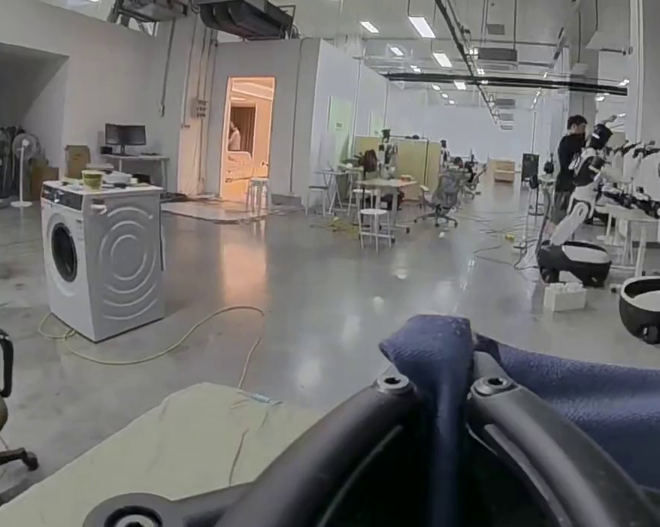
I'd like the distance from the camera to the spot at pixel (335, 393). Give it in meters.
2.165

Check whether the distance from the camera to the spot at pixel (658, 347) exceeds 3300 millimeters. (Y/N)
N

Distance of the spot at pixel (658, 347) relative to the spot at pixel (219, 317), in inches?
117.0

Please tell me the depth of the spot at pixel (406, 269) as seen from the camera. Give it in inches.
171.2

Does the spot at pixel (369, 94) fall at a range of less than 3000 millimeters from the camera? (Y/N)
N

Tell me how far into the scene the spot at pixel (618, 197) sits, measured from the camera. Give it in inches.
96.5

